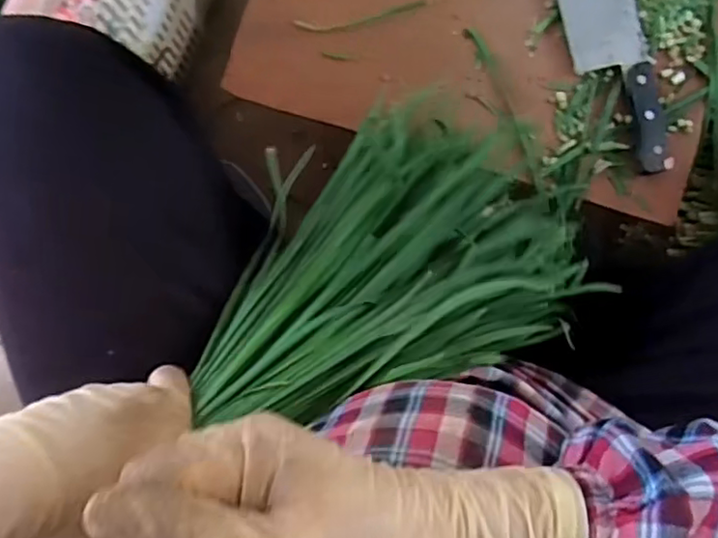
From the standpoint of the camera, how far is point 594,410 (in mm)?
427

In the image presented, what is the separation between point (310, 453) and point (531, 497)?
0.086 m

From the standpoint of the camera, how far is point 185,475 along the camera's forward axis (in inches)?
8.20

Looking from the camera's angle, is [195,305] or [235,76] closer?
[195,305]

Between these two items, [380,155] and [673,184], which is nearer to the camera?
[380,155]

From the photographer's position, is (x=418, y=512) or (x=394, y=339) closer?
(x=418, y=512)

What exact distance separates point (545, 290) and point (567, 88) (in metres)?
0.231

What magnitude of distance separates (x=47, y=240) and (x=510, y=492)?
0.294 m

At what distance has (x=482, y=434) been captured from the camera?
1.018 feet

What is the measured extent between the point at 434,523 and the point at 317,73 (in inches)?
17.87

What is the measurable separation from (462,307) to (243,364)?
5.34 inches

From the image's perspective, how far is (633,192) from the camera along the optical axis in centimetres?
55.2

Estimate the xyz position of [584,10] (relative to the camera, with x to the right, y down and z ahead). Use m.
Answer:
(0.201, -0.230, 0.540)

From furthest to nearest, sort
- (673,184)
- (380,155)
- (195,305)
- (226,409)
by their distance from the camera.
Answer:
(673,184) > (380,155) > (195,305) > (226,409)

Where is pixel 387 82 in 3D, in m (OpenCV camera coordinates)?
(0.028, -0.165, 0.559)

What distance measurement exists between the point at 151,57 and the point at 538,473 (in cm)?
59.5

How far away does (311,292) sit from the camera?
15.35 inches

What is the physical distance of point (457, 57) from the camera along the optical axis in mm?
566

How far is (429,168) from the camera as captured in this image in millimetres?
437

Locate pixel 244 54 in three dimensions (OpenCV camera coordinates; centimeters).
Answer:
(-9.7, -18.8, 56.9)

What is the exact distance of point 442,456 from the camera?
0.968 feet

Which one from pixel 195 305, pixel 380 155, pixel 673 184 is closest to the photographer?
pixel 195 305

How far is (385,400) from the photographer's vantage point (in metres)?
0.332
